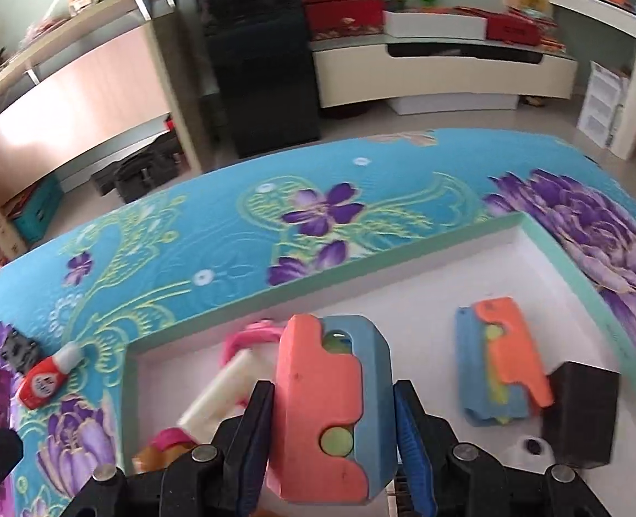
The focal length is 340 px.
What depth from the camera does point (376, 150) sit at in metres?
0.319

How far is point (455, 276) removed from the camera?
0.704 ft

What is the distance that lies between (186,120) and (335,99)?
0.563 metres

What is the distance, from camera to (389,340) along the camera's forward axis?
0.192 metres

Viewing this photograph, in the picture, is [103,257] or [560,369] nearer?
[560,369]

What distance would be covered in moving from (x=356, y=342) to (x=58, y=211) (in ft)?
5.759

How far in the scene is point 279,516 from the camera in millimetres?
128

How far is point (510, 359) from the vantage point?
0.495 ft

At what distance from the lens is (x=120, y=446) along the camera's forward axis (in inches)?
5.49

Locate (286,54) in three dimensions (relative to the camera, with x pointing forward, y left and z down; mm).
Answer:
(972, 107, -683)

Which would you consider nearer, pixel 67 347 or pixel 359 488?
pixel 359 488

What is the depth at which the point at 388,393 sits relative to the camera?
0.340 feet

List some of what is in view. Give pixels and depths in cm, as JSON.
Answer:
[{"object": "blocky coral-and-blue plastic toy", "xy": [333, 404], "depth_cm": 9.8}, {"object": "white-floored tray", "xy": [575, 328], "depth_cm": 17.2}]

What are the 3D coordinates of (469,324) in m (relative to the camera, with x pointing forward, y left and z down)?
(0.172, -0.085, 0.035)

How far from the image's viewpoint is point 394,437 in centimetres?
9.6

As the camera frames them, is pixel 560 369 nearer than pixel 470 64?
Yes

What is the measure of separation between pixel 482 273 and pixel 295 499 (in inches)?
7.44

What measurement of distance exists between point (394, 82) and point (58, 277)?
48.34 inches
